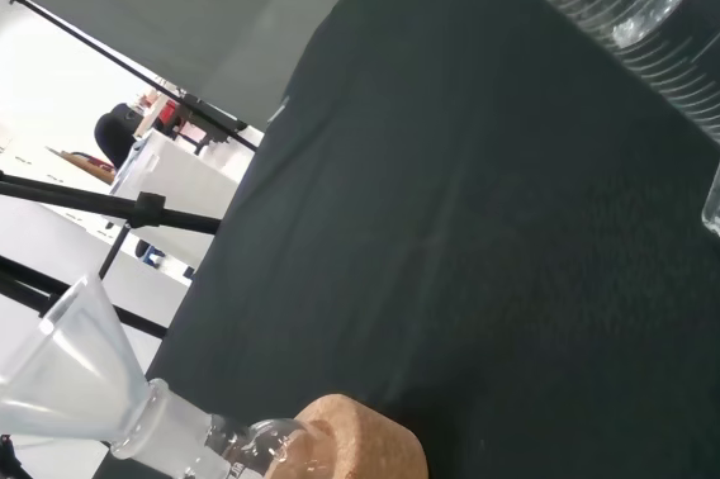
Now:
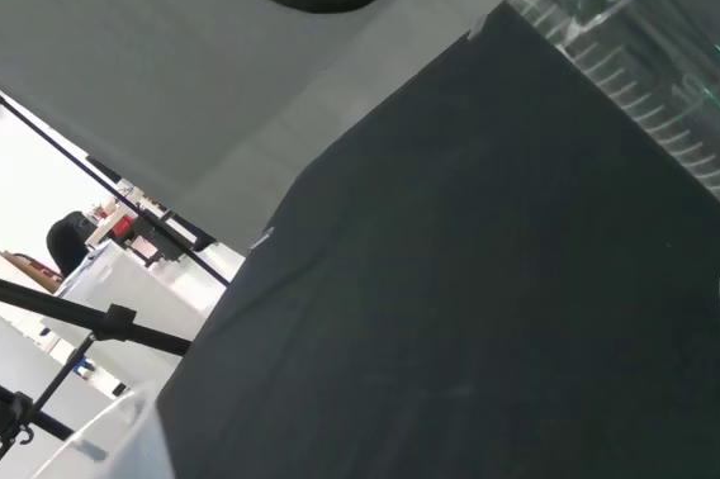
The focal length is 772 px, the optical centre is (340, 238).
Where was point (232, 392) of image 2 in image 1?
[253, 262]
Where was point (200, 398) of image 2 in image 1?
[228, 271]
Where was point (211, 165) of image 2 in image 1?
[228, 40]
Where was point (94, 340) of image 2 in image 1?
[130, 228]
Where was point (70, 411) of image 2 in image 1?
[142, 296]
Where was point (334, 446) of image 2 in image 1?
[333, 302]
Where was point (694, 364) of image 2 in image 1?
[634, 184]
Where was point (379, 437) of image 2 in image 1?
[369, 290]
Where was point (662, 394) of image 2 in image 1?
[604, 217]
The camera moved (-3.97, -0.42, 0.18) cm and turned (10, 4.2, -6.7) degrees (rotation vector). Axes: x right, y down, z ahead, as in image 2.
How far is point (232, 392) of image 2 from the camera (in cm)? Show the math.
In image 1: (253, 262)
Lens distortion: small
Without the rotation = (253, 262) rotated by (-10, -4.2, 6.7) degrees = (182, 386)
Shift in x = 182 - 232 = -50 px
Pixels from centre = 182 - 340 = -158 px
Depth = (focal length * move right - pixels from centre * move ahead) / shift = (772 * (-3.97) - (-158) * 0.18) / (-50) = (-3064.84 - (-28.44)) / (-50) = -3036.4 / (-50) = 60.7 cm
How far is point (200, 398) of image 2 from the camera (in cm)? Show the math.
In image 1: (228, 271)
Lens distortion: small
Without the rotation = (228, 271) rotated by (-10, -4.2, 6.7) degrees = (155, 392)
Shift in x = 155 - 200 = -45 px
Pixels from centre = 155 - 340 = -185 px
Depth = (focal length * move right - pixels from centre * move ahead) / shift = (772 * (-3.97) - (-185) * 0.18) / (-45) = (-3064.84 - (-33.3)) / (-45) = -3031.54 / (-45) = 67.4 cm
